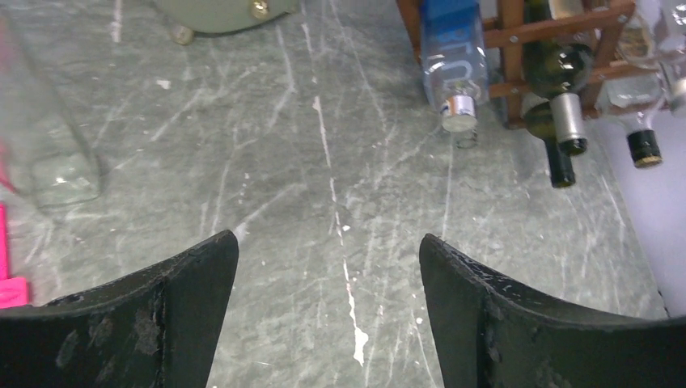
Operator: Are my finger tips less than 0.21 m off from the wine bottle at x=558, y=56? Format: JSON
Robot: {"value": false}
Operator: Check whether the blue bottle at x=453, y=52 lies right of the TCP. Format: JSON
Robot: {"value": true}
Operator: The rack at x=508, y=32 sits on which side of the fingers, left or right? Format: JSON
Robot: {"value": "right"}
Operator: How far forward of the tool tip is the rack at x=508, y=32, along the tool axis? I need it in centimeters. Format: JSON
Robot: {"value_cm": 31.6}
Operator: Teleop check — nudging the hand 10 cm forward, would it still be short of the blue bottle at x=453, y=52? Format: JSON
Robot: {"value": true}
